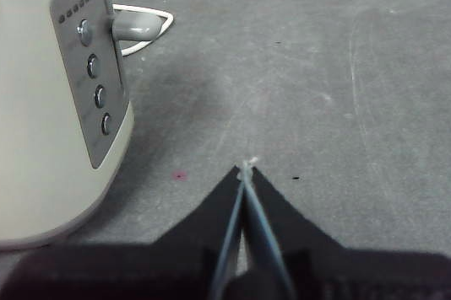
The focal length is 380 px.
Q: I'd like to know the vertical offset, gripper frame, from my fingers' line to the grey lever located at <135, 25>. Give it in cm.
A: up 2.8 centimetres
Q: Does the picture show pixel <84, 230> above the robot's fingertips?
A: no
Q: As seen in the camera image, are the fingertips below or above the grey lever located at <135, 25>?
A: below
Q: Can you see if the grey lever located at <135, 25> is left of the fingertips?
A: yes
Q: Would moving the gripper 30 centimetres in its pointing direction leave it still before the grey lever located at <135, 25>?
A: no
